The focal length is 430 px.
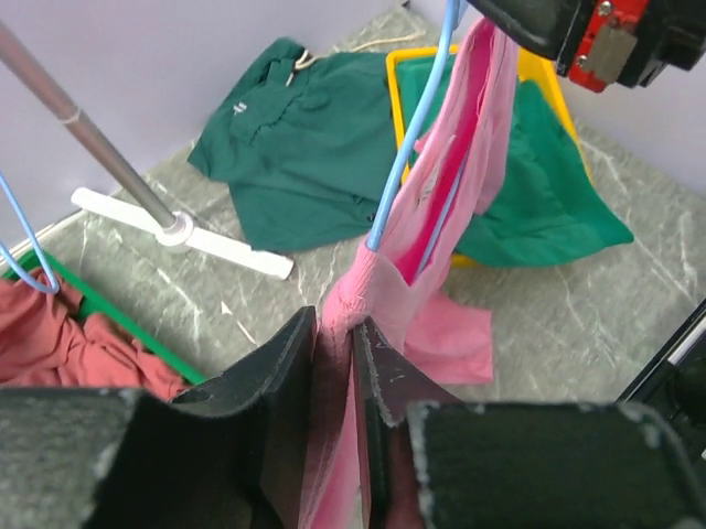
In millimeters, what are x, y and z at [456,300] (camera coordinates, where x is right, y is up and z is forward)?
(138, -44, 570)

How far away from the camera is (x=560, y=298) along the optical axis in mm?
560

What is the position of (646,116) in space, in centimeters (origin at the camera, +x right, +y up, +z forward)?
(42.9, 21.9, 62.0)

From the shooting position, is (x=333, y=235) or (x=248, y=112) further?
(x=248, y=112)

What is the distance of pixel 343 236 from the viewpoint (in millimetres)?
613

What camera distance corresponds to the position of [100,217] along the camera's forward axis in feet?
2.18

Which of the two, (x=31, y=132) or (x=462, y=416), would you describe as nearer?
(x=462, y=416)

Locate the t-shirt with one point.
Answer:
(472, 165)

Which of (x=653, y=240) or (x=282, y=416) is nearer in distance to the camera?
(x=282, y=416)

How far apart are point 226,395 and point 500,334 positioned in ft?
1.71

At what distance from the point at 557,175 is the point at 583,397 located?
0.924 ft

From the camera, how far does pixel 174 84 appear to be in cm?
64.5

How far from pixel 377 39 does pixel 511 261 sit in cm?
51.7

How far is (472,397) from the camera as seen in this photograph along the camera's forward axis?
1.700 feet

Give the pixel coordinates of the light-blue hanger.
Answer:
(414,127)

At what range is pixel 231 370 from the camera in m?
0.09

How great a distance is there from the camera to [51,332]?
545 mm

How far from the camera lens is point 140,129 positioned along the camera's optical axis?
2.163 ft

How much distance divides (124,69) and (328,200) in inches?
12.96
